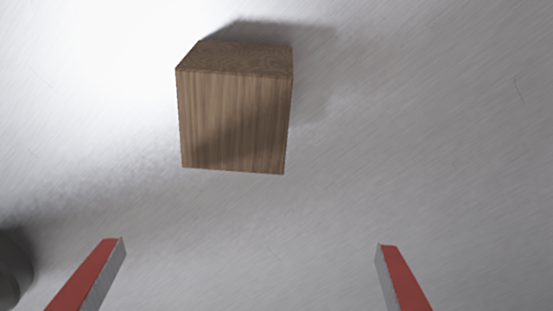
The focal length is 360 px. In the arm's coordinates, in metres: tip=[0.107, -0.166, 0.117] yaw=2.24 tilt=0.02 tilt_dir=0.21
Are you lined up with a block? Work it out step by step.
Block: pixel (234, 106)
Where the gripper would land: (264, 129)
Gap right in the picture ≈ -0.010 m
Gap up in the picture ≈ 0.034 m
Picture right, in the arm's axes = (cos(yaw), sin(yaw)) = (cos(2.24), sin(2.24)) = (-0.620, 0.784)
Picture up, in the arm's axes = (-sin(yaw), cos(yaw)) = (-0.784, -0.620)
Move = gap right * picture right + gap up * picture up = -0.010 * (-0.620, 0.784) + 0.034 * (-0.784, -0.620) = (-0.020, -0.029) m
Target = tip + move = (0.107, -0.166) + (-0.020, -0.029) = (0.087, -0.195) m
Distance to move = sqrt((-0.020)^2 + (-0.029)^2) = 0.035 m
Lined up (within 0.02 m)? 0.035 >= 0.02, so no
